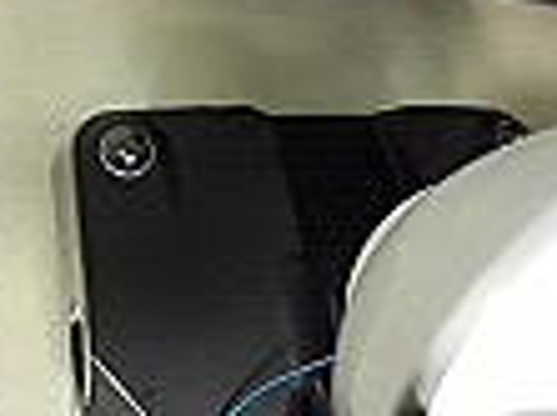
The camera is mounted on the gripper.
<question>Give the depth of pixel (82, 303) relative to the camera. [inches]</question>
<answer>About 16.4 in from the camera.</answer>
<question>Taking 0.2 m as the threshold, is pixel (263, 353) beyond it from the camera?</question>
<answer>Yes.</answer>
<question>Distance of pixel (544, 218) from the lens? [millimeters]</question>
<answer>That's 114 mm.</answer>
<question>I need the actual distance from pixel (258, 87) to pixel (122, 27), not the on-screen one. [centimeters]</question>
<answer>Somewhere around 26.2 cm.</answer>
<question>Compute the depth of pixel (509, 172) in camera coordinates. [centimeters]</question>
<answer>Around 14.5 cm.</answer>
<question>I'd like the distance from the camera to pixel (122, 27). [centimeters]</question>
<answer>The camera is 79.5 cm from pixel (122, 27).</answer>
